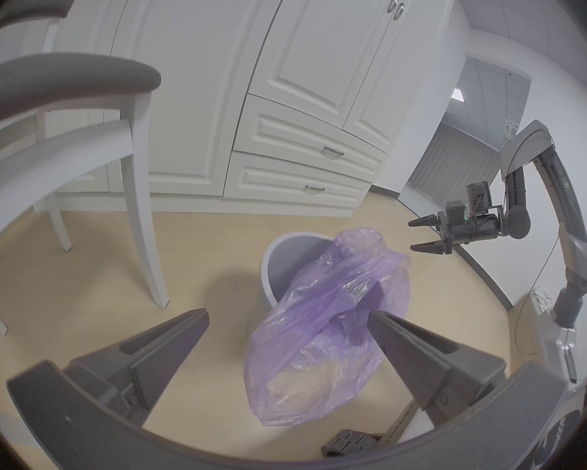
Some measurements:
Query: What's farther from the viewpoint: the spot at (x=293, y=166) or the spot at (x=313, y=84)?
Result: spot at (x=293, y=166)
Query: Distance from camera to the spot at (x=312, y=194) minus distance to the spot at (x=214, y=118): what is it (centimeters)? A rough figure will do.
Result: 39
Query: How far are the spot at (x=214, y=118) and the spot at (x=233, y=241) from each other (centimeters)? A rough figure will do.
Result: 40
Query: Which one is closer to the lens, the spot at (x=233, y=241) or the spot at (x=244, y=117), in this image?
Result: spot at (x=244, y=117)
Query: what depth is the spot at (x=280, y=184) at
Use centimeters. A rough figure will do.
Result: 69
Query: Kindly provide the distance between the spot at (x=280, y=184) and the spot at (x=293, y=166). Use centimeters. A rough figure will do.
Result: 9
